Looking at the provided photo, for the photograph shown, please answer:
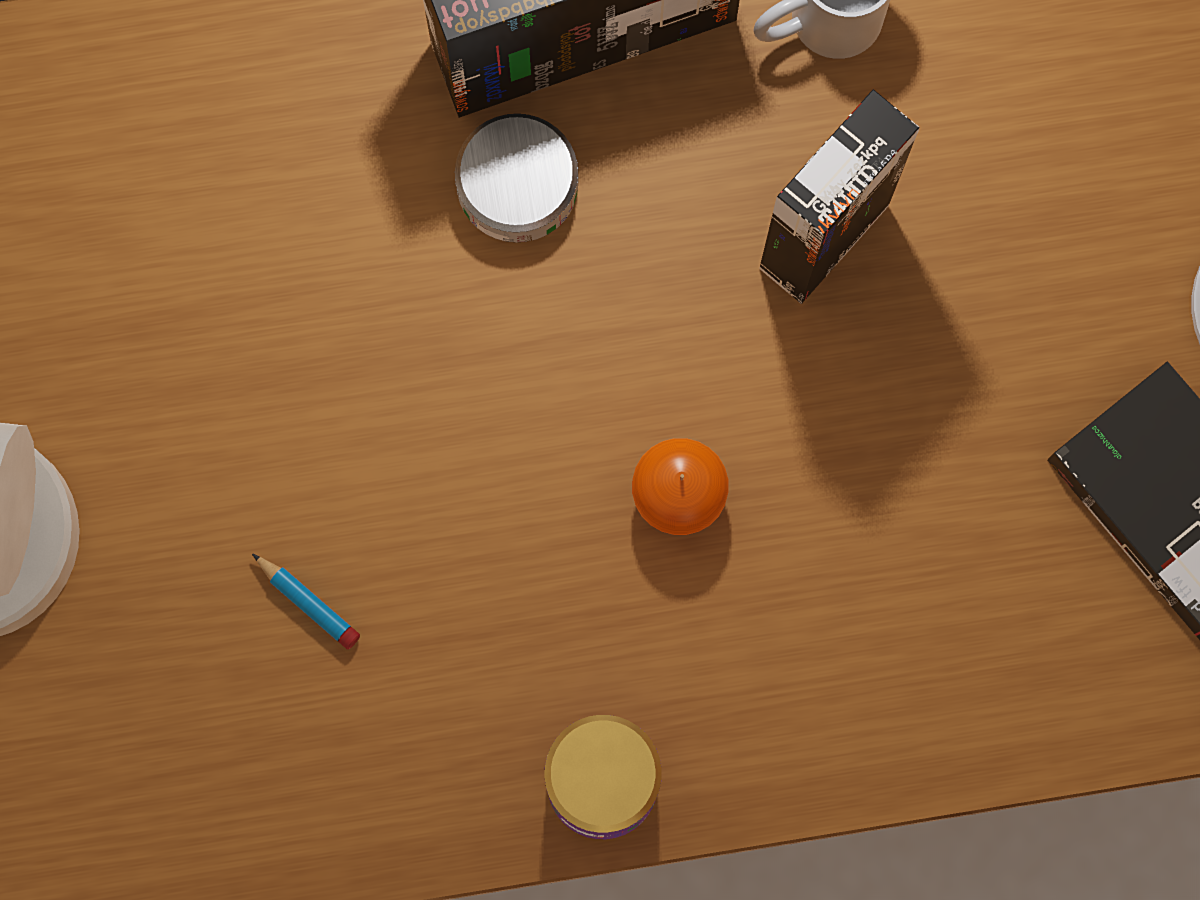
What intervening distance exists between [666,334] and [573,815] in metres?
0.359

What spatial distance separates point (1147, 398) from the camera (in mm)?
1772

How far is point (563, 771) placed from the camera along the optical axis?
1.642m

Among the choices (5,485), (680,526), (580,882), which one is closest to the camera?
(5,485)

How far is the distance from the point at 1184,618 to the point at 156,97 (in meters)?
0.799

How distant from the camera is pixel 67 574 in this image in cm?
176.5

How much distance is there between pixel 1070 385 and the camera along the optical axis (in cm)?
180.3

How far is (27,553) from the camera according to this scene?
1.743 metres

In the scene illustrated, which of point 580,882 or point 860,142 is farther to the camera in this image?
point 580,882

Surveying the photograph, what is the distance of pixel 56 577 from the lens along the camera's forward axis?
1.744m

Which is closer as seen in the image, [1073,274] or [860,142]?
[860,142]

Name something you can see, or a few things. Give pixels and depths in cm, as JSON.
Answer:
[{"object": "mug", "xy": [826, 24], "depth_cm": 178.7}, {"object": "box", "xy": [837, 196], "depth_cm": 164.2}]

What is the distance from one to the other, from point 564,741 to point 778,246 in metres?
0.360

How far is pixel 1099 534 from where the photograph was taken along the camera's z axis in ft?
5.850

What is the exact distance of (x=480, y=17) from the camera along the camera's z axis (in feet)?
5.532

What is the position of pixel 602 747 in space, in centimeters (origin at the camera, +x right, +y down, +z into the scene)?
(0.2, 18.8, 164.5)

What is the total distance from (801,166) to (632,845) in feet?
1.597

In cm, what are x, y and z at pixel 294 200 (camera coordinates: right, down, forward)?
(-21.4, -17.5, 182.6)
